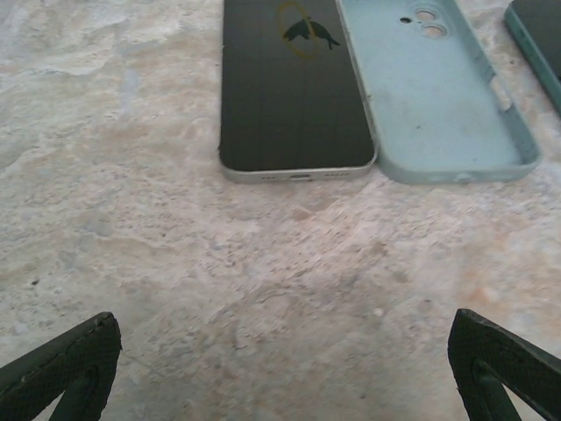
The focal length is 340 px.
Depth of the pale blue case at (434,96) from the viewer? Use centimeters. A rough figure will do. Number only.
18
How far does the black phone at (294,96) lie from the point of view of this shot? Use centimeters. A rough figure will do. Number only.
17
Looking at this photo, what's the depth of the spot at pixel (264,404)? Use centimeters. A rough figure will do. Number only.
11
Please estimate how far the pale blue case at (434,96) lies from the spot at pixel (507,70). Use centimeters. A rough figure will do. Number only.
6
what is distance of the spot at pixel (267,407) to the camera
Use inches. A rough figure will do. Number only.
4
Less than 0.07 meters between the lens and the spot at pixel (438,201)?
no
